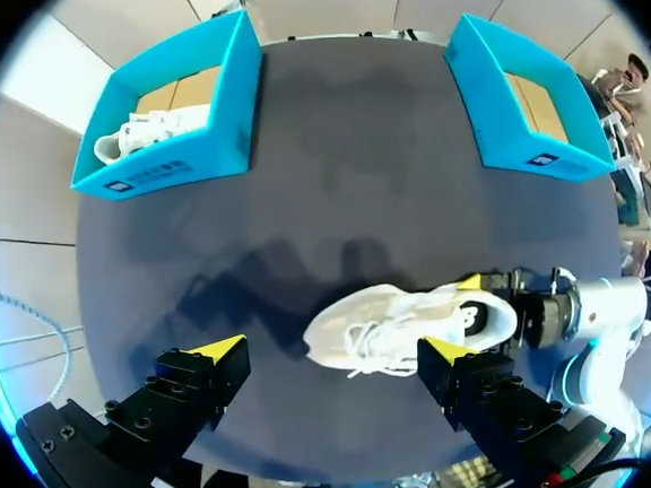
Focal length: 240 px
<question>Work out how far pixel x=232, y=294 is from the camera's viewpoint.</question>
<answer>Roughly 356 millimeters from the viewpoint.</answer>
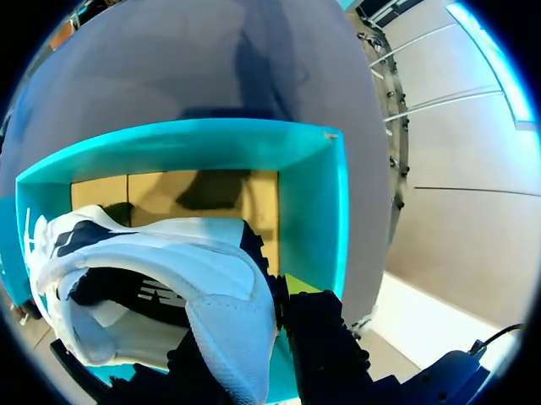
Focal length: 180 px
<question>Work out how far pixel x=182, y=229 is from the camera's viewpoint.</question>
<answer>Roughly 99 millimeters from the viewpoint.</answer>
